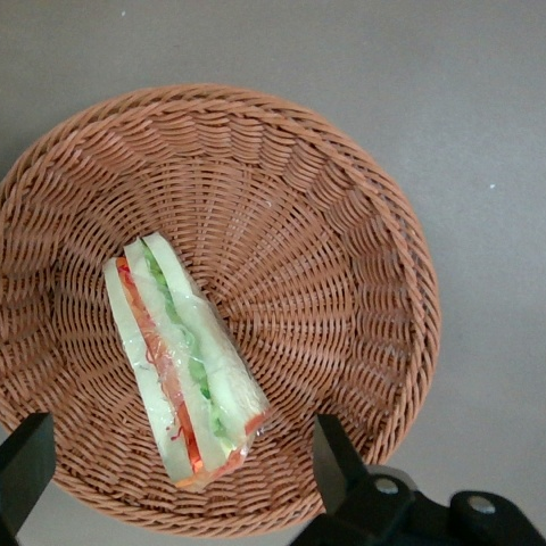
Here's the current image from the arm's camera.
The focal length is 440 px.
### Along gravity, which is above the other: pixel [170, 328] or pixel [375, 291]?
pixel [170, 328]

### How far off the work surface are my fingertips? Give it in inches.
6.4 in

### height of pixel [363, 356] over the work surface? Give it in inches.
1.0 in

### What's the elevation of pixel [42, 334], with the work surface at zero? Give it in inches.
0.8 in

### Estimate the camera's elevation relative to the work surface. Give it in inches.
12.2 in

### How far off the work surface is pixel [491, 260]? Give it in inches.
0.0 in

